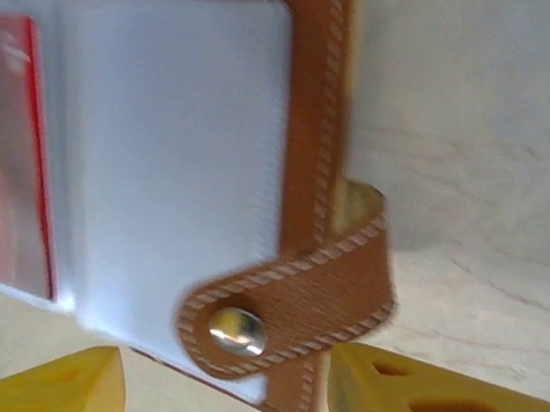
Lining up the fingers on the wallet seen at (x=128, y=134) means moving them 0.02 m left and 0.02 m up.
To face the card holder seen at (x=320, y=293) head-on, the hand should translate 0.02 m right and 0.01 m up.
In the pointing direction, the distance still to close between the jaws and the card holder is 0.01 m.
